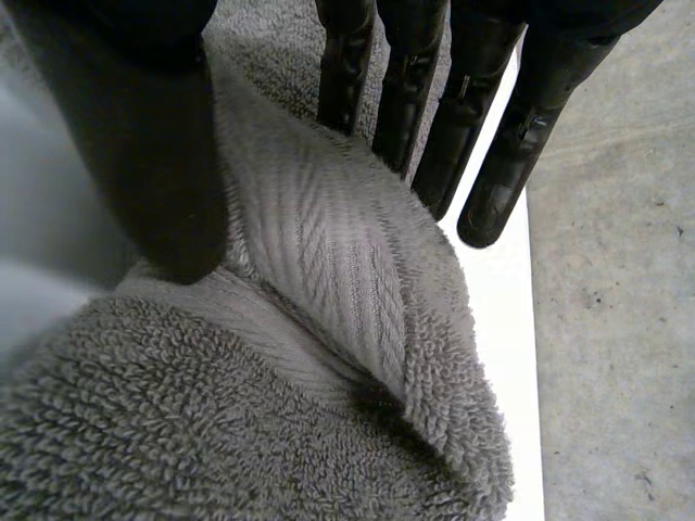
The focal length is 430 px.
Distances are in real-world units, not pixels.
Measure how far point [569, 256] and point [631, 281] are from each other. about 3.0 in
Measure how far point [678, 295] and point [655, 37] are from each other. about 13.1 in
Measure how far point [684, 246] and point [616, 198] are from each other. about 3.7 in
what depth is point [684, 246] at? about 19.2 in
